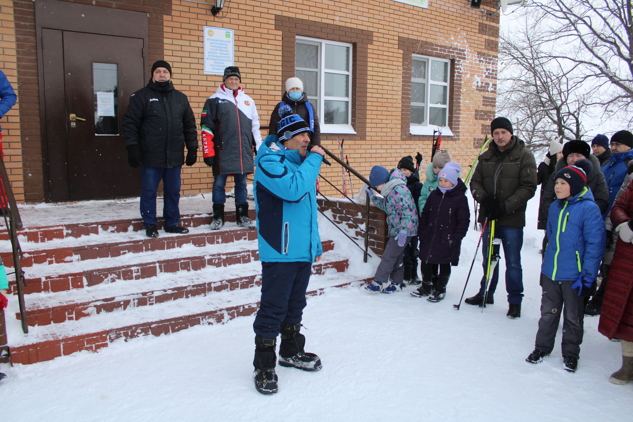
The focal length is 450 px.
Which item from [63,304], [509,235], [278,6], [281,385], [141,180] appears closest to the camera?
[281,385]

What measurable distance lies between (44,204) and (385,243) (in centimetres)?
404

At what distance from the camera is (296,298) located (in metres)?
2.98

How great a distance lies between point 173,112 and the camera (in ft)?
15.4

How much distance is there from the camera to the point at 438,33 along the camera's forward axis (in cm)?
862

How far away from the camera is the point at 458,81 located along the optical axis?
905cm

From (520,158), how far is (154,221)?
361 cm

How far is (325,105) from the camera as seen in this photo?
7586mm

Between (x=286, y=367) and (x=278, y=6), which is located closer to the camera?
(x=286, y=367)

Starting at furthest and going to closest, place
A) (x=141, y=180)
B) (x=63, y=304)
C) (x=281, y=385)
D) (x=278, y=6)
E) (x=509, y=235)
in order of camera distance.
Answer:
1. (x=278, y=6)
2. (x=141, y=180)
3. (x=509, y=235)
4. (x=63, y=304)
5. (x=281, y=385)

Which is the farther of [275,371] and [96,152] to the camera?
[96,152]

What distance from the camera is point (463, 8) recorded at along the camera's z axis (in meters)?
8.96

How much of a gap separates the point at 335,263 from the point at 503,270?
2.33 m

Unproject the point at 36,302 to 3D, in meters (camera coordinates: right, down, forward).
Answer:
(-2.16, 0.70, 3.46)

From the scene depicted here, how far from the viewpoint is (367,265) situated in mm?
5062

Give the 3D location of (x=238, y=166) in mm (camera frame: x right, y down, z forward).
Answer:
(-869, -490, 4984)

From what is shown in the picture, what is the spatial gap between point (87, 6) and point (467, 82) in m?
7.00

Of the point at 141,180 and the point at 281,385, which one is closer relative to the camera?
the point at 281,385

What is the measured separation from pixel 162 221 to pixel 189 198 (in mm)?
1382

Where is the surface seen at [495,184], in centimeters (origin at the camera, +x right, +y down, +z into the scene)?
(168, -25, 421)

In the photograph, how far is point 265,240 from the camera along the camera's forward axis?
2.83m

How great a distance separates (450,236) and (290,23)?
435 centimetres

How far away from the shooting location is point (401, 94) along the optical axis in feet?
26.9
